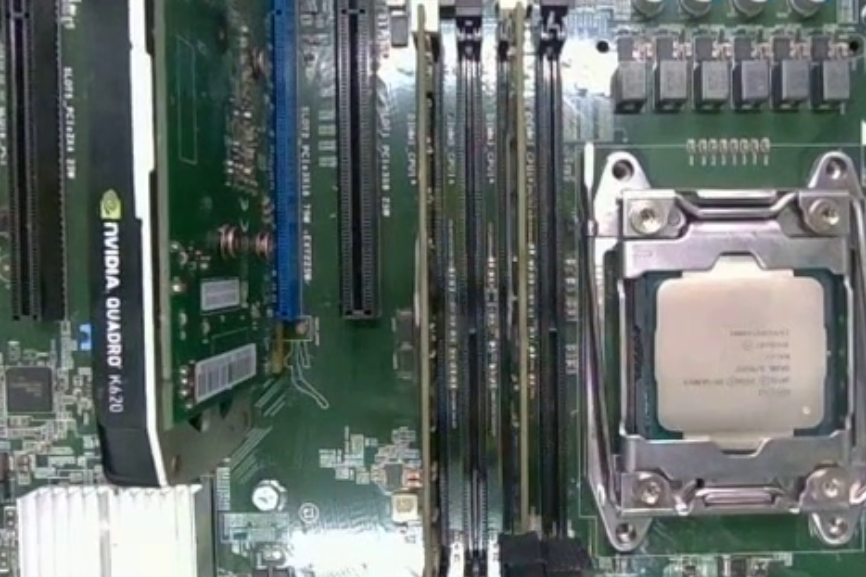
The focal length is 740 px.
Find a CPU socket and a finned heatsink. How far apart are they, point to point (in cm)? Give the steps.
CPU socket: at (733, 355), depth: about 18.5 cm
Finned heatsink: at (104, 572), depth: about 18.0 cm
Offset across the image: about 16.5 cm
Depth offset = 18.5 - 18.0 = 0.5 cm
Distance = sqrt(offset across the image^2 + depth offset^2) = sqrt(16.5^2 + 0.5^2) = 16.5 cm
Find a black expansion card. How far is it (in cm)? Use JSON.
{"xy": [123, 223], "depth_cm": 11.9}
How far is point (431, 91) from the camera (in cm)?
18.5
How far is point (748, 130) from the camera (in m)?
0.19
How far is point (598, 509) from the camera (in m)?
0.19
